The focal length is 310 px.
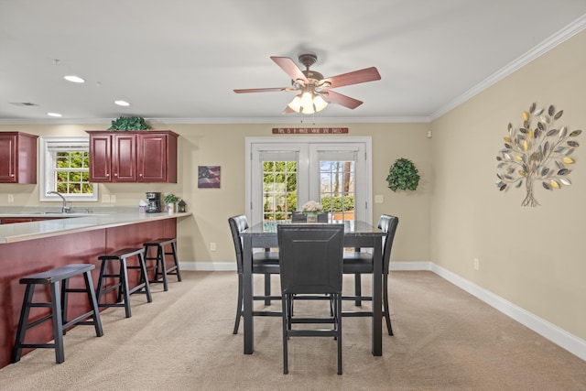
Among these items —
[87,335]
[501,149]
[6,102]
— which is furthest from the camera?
[6,102]

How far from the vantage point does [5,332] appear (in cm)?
218

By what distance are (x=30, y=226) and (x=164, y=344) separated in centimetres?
146

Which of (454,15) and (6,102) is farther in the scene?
(6,102)

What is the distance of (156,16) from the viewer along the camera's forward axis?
7.44ft

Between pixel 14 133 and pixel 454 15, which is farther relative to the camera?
pixel 14 133

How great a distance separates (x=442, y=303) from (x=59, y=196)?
587cm

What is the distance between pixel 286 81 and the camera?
3.53 meters

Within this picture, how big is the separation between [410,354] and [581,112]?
7.20 feet

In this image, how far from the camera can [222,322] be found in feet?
9.70

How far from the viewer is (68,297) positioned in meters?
2.74

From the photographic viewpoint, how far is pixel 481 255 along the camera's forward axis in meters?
3.64

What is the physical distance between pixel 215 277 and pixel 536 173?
158 inches

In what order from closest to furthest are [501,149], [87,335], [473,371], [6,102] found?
[473,371] → [87,335] → [501,149] → [6,102]

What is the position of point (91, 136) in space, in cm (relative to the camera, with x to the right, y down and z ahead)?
(-309, -90, 482)

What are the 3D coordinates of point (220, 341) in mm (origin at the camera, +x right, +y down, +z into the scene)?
(-596, 1193, 2580)

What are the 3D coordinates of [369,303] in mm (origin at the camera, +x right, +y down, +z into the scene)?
(838, 1185, 3453)

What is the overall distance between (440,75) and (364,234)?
6.99ft

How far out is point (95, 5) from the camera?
2133 mm

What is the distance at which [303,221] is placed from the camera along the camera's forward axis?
315 centimetres

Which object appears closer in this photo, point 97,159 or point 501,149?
point 501,149

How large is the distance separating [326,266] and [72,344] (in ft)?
7.01

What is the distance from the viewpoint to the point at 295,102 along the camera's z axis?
9.11 feet
